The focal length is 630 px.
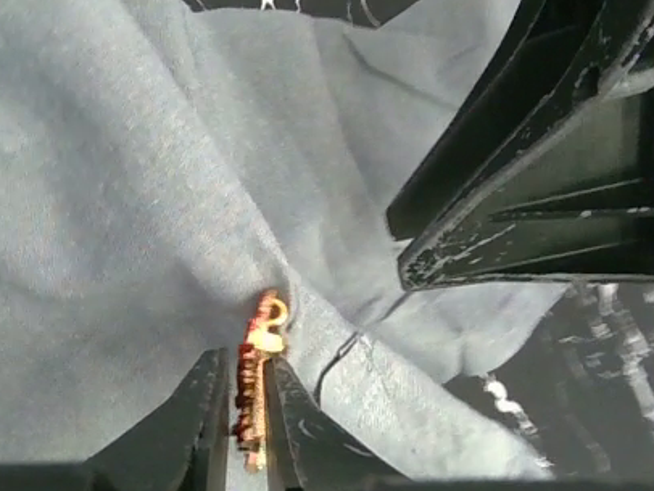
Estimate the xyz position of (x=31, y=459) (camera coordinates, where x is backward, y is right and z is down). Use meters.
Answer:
(-0.155, -0.078, 0.056)

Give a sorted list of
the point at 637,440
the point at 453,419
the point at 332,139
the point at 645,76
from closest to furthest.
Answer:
1. the point at 645,76
2. the point at 453,419
3. the point at 332,139
4. the point at 637,440

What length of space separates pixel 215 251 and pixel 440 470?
0.349ft

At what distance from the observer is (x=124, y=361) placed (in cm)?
16.7

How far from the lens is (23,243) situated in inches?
6.18

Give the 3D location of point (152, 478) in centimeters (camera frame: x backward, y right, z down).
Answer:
(-7.2, -2.1, 2.8)

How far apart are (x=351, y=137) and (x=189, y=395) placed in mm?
158

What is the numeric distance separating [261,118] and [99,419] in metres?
0.116

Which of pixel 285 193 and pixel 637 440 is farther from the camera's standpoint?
pixel 637 440

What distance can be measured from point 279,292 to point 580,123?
8.9cm

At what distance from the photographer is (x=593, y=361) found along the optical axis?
0.333 m

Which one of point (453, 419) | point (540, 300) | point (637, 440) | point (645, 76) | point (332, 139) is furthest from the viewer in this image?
point (637, 440)

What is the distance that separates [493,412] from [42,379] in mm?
191

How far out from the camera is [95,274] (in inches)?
6.40

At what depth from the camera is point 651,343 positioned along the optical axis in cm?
37.2

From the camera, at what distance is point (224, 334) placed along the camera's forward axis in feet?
0.577

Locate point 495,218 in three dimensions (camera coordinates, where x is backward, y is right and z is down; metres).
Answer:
(-0.190, 0.048, -0.008)

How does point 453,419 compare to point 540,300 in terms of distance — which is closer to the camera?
point 453,419

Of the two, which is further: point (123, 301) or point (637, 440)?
point (637, 440)

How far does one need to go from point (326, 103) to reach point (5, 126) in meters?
0.121

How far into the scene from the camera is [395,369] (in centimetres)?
20.5

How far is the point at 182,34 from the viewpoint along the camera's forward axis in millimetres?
200

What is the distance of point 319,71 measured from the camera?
0.806 ft
